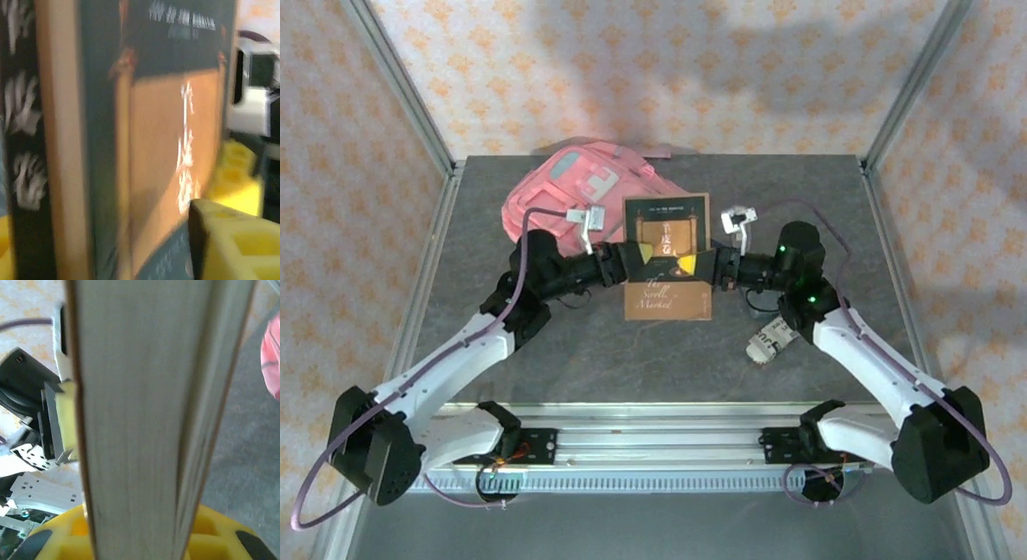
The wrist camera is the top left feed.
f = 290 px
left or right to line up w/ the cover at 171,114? Right.
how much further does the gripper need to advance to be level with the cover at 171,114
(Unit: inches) 0.6 inches.
